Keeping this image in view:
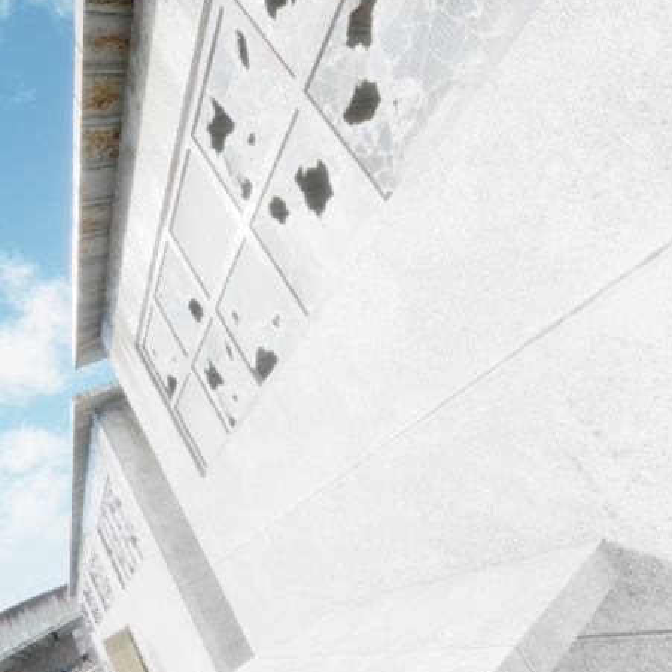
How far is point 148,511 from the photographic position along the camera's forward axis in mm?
8941

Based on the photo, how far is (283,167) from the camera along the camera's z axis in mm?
7224

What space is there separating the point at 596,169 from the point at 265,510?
407cm

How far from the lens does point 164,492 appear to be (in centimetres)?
929

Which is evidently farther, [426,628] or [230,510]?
[230,510]

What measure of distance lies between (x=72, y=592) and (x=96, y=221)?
34583 mm

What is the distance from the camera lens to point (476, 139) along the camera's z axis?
217cm

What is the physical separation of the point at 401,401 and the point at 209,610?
784cm

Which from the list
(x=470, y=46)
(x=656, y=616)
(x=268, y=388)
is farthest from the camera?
(x=470, y=46)

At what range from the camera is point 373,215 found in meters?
10.9

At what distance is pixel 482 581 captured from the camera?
8.25 feet

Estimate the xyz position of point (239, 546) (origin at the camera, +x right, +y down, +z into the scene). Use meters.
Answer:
(-1.18, 2.55, 5.52)

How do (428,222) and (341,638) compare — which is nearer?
(428,222)

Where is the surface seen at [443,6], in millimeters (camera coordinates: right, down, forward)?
(1375, -4288, 6720)

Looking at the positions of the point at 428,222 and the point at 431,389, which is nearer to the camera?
the point at 428,222

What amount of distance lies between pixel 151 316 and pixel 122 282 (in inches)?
25.0

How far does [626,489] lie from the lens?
6.70 feet

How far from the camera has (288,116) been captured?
3.10 metres

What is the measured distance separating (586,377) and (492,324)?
0.47 metres

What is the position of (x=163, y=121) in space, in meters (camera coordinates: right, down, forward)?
(-1.50, -1.83, 4.17)

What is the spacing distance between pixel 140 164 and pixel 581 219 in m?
4.20

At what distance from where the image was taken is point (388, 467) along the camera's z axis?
10.3 feet

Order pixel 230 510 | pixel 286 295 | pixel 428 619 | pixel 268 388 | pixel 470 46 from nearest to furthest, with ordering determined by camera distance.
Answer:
pixel 428 619 < pixel 286 295 < pixel 268 388 < pixel 230 510 < pixel 470 46
